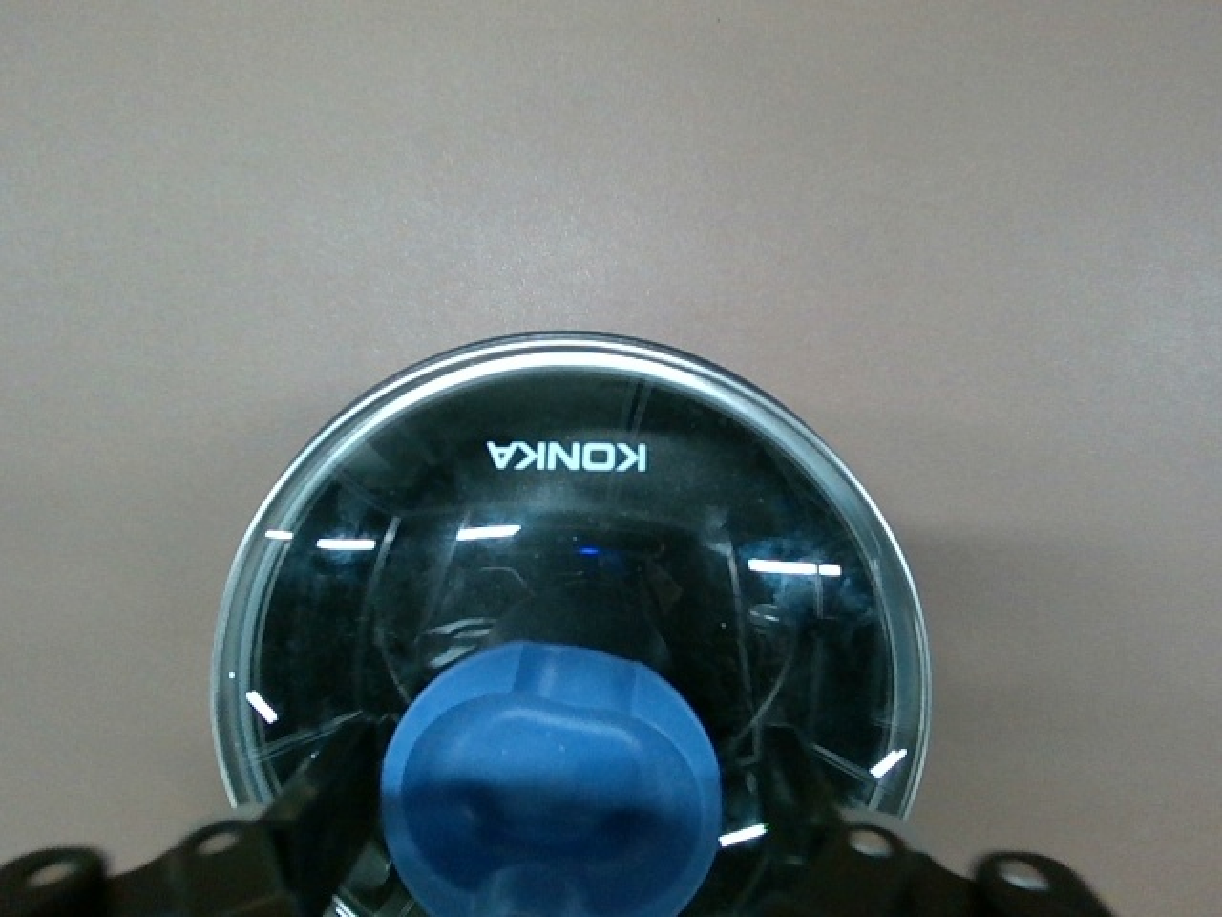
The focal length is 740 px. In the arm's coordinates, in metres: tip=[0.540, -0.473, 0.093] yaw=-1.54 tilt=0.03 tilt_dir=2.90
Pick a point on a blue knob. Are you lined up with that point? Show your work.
Blue knob: at (550, 763)
Spot straight below the gripper: (570, 746)
Error right in the image ≈ -0.001 m
Error up in the image ≈ 0.014 m, ignoring height (the point only appears below the landing spot because of the viewpoint)
Image right, in the arm's axes = (cos(yaw), sin(yaw)) = (cos(-1.54), sin(-1.54)) = (0.031, -1.000)
Image up, in the arm's axes = (-sin(yaw), cos(yaw)) = (1.000, 0.031)
Move = error right × image right + error up × image up = -0.001 × (0.031, -1.000) + 0.014 × (1.000, 0.031) = (0.014, 0.001) m
Goal = tip + move = (0.540, -0.473) + (0.014, 0.001) = (0.554, -0.472) m
Length of the move = √(0.014² + 0.001²) = 0.014 m
Lined up (within 0.02 m)? 0.014 < 0.02, so yes
